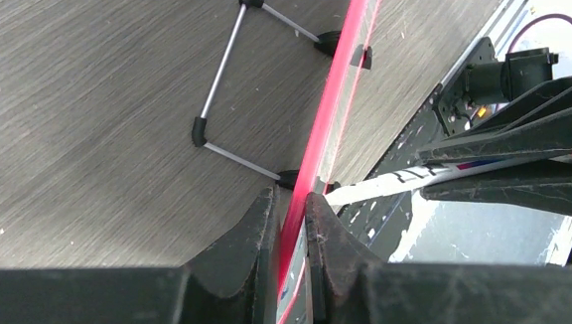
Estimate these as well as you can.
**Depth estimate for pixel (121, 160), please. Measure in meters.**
roughly 0.344 meters

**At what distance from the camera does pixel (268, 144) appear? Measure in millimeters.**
roughly 432 millimeters

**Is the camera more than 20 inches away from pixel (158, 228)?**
no

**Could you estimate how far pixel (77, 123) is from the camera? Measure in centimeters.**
roughly 32.3 centimeters

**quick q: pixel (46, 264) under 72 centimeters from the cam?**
yes

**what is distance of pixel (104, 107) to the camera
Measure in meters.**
roughly 0.334 meters

